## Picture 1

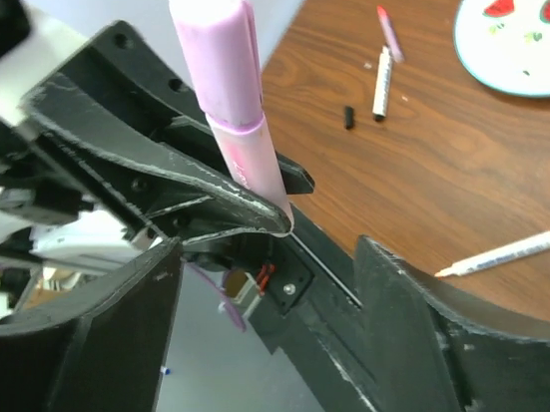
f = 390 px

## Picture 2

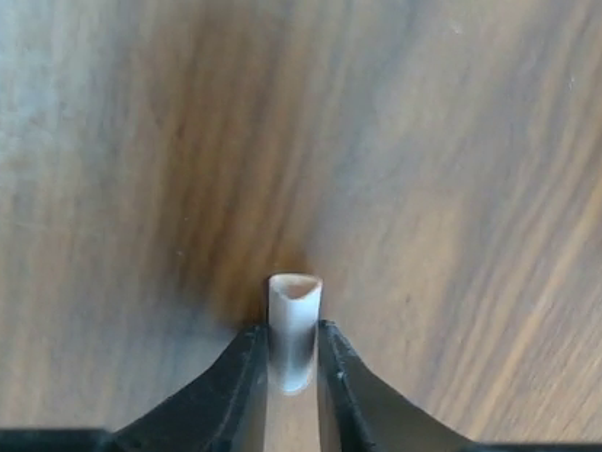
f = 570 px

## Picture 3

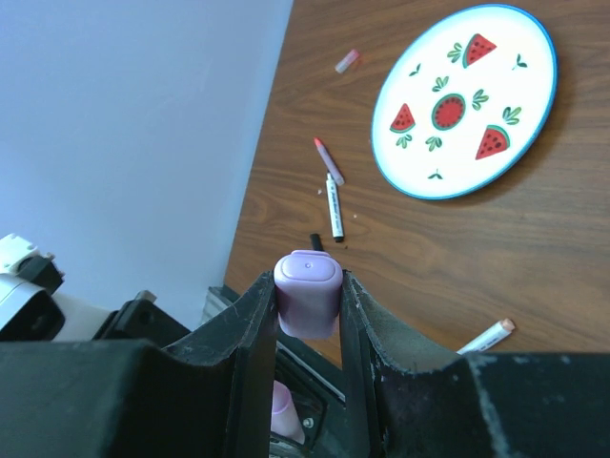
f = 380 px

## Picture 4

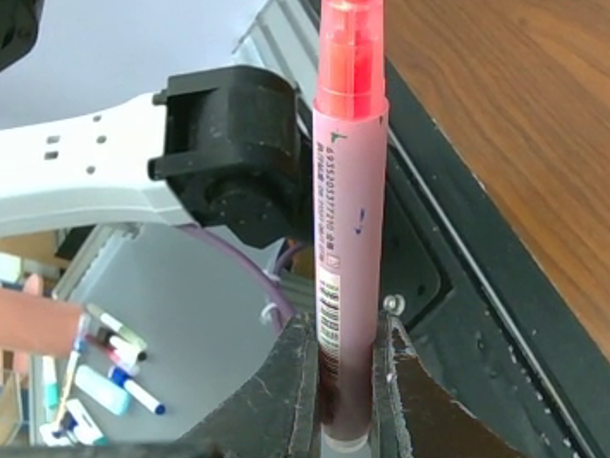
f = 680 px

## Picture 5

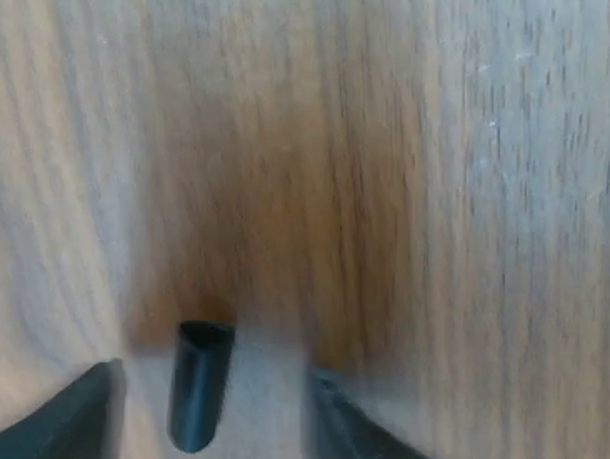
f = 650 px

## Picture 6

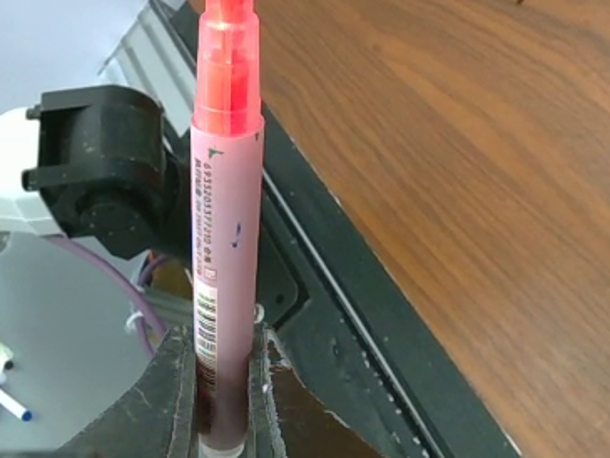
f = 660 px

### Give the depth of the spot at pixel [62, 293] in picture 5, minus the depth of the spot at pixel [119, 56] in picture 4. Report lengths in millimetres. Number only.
-510

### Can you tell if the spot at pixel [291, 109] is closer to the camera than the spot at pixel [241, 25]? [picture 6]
Nope

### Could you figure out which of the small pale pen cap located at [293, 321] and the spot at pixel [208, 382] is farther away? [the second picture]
small pale pen cap located at [293, 321]

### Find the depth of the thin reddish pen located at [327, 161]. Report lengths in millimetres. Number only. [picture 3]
543

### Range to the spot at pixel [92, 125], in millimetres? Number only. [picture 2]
114

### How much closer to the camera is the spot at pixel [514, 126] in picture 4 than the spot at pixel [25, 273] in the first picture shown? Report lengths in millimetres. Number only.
922

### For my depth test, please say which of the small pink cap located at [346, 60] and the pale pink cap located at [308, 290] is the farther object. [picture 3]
small pink cap

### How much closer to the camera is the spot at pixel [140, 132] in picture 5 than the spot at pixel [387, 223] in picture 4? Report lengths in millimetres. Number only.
307

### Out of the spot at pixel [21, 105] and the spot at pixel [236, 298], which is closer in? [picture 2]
spot at pixel [21, 105]

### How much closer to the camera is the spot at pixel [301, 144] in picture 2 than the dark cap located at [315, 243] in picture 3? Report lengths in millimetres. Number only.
415

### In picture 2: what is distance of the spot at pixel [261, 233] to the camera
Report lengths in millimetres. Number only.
135

